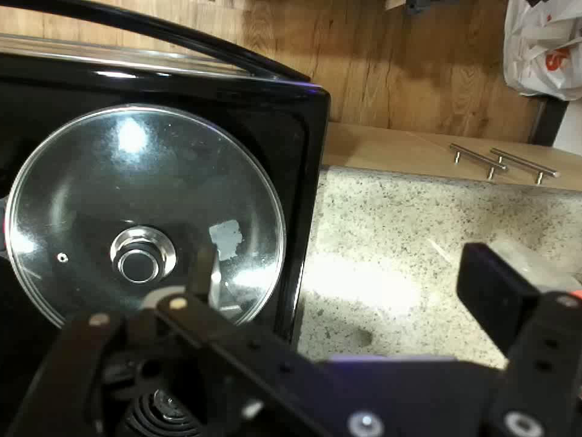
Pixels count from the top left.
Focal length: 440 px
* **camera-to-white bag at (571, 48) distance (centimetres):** 125.8
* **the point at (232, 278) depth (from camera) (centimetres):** 46.2
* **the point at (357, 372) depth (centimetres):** 9.6
